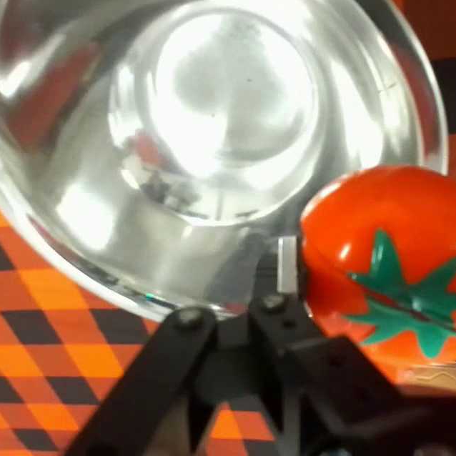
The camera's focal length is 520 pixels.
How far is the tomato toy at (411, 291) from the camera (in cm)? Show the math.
True size ≈ 5.6 cm
Opposite edges: (375, 168), (432, 361)
Size in pixels = sqrt((432 - 375)^2 + (361 - 168)^2) = 201 px
Distance from the camera = focal length * true size / size in pixels = 520 * 5.6 / 201 = 14.5 cm
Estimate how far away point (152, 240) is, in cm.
25.9
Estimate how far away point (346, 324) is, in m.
0.143
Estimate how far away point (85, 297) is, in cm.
38.9
